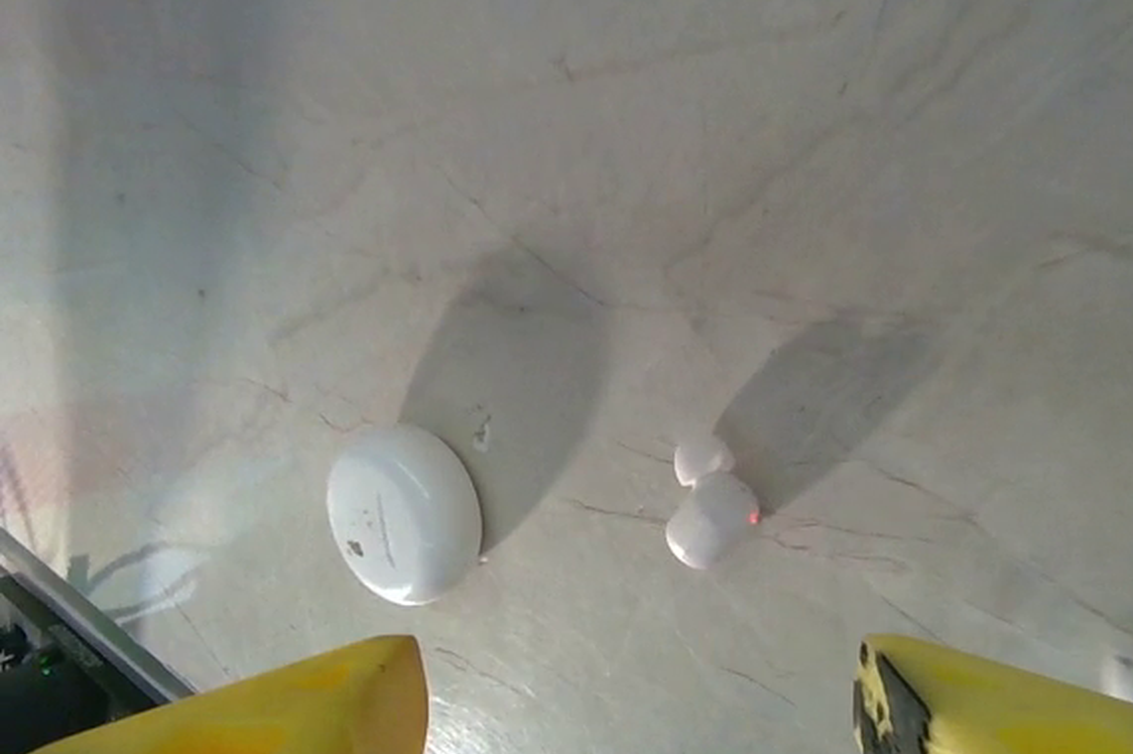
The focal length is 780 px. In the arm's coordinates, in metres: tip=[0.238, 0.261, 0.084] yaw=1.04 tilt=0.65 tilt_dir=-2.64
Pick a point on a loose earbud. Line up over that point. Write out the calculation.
Loose earbud: at (707, 508)
Where the gripper would land: (839, 512)
Offset right in the picture ≈ -0.022 m
Offset up in the picture ≈ 0.001 m
Picture right, in the arm's axes = (cos(yaw), sin(yaw)) = (cos(1.04), sin(1.04)) = (0.506, 0.862)
Picture up, in the arm's axes = (-sin(yaw), cos(yaw)) = (-0.862, 0.506)
Move = offset right × picture right + offset up × picture up = -0.022 × (0.506, 0.862) + 0.001 × (-0.862, 0.506) = (-0.012, -0.018) m
Goal = tip + move = (0.238, 0.261) + (-0.012, -0.018) = (0.226, 0.243) m
Distance to move = √((-0.012)² + (-0.018)²) = 0.022 m
Already lined up (within 0.02 m)? 0.022 ≥ 0.02, so no
